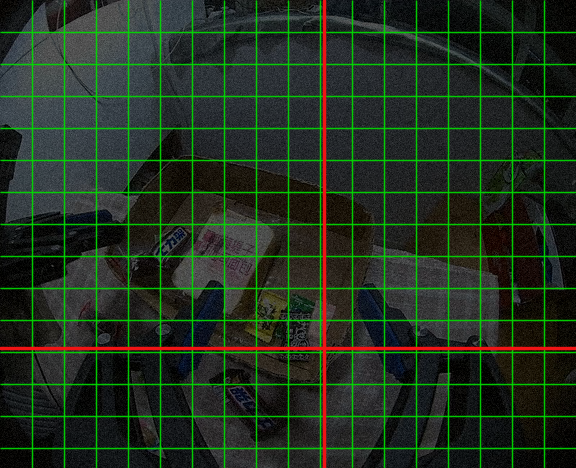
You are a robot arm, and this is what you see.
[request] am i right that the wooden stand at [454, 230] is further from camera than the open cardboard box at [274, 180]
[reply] yep
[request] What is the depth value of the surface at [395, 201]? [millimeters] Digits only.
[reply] 737
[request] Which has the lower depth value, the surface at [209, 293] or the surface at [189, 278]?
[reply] surface at [209, 293]
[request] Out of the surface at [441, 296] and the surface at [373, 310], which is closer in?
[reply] surface at [373, 310]
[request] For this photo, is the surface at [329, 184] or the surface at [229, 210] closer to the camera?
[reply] surface at [229, 210]
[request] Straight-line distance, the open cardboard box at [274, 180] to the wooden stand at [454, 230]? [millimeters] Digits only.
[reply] 605
